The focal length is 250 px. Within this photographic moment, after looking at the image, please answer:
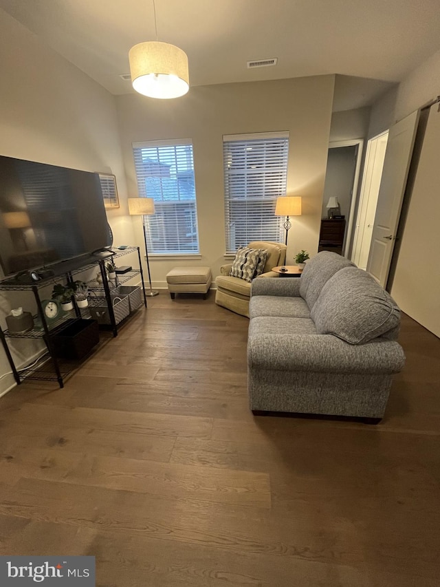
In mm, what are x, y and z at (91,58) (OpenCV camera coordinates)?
(-1371, -2506, 2721)

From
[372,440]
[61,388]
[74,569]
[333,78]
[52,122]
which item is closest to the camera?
[74,569]

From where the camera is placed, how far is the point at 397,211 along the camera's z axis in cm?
329

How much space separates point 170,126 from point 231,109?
2.95ft

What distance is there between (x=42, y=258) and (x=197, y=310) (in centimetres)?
192

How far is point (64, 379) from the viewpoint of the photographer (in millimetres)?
2229

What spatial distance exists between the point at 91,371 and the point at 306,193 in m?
3.56

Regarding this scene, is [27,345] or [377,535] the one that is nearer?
[377,535]

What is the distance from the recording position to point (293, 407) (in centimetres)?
170

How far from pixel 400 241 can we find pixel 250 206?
2113 millimetres

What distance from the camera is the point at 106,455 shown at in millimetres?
1552

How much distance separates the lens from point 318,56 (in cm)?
278

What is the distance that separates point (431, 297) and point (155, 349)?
3.03 meters

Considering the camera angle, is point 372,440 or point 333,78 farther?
point 333,78

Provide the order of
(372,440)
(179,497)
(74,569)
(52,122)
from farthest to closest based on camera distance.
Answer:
(52,122) → (372,440) → (179,497) → (74,569)

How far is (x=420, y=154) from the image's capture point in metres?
2.96

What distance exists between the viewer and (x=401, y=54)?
108 inches

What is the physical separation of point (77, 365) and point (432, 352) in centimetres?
340

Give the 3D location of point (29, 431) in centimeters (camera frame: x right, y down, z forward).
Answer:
(-130, 94, 174)

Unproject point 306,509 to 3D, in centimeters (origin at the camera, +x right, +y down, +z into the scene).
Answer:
(43, 107, 126)

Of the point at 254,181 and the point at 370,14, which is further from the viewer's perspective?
the point at 254,181

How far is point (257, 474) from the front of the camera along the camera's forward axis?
4.66 feet

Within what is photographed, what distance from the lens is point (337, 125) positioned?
461 centimetres
